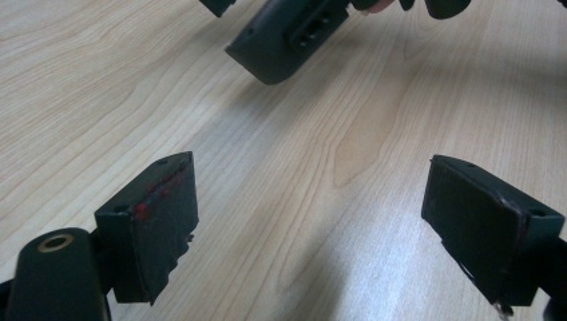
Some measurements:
- From the camera, how far is the surface at (522,154)? Roughly is fine. Don't use digits.
- Eighteen centimetres
- Please compute the straight-line distance between the surface at (432,234) and the surface at (310,102). Roughly is fine. Don't use digits.
- Ten centimetres
- Depth to the surface at (310,102), please. Roughly is fine. Don't use digits.
- Eighteen centimetres
